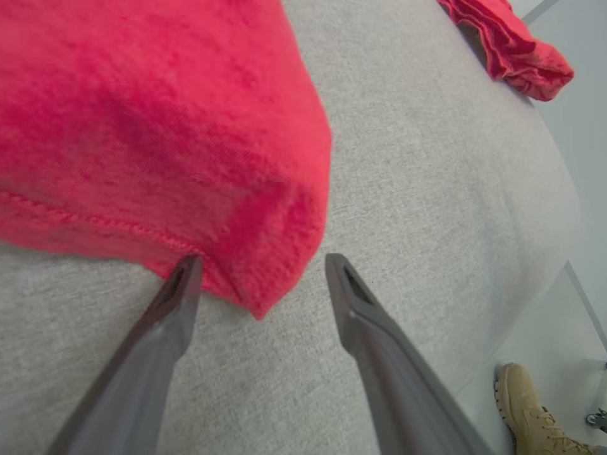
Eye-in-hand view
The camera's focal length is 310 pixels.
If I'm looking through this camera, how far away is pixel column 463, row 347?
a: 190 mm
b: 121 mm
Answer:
a
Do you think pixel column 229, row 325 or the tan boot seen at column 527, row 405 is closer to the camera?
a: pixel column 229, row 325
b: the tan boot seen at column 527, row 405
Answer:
a
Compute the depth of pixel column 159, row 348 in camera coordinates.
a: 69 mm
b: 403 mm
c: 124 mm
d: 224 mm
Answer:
a
